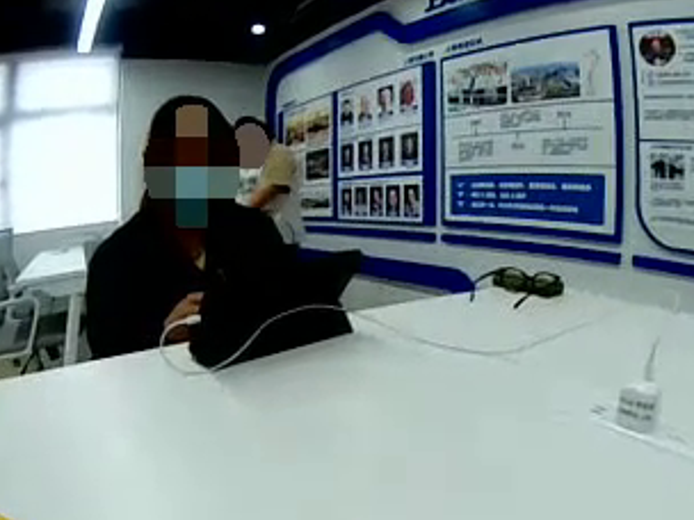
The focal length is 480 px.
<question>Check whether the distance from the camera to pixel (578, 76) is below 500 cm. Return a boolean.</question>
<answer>True</answer>
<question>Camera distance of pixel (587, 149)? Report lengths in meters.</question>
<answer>Around 2.100 m</answer>
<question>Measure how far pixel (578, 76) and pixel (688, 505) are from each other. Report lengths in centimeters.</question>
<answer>Around 234.0 cm</answer>
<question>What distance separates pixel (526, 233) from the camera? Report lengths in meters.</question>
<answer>Around 2.482 m</answer>
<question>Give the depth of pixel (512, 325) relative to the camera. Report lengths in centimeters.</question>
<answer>Around 72.0 cm</answer>
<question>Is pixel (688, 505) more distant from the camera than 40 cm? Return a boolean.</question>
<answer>False</answer>
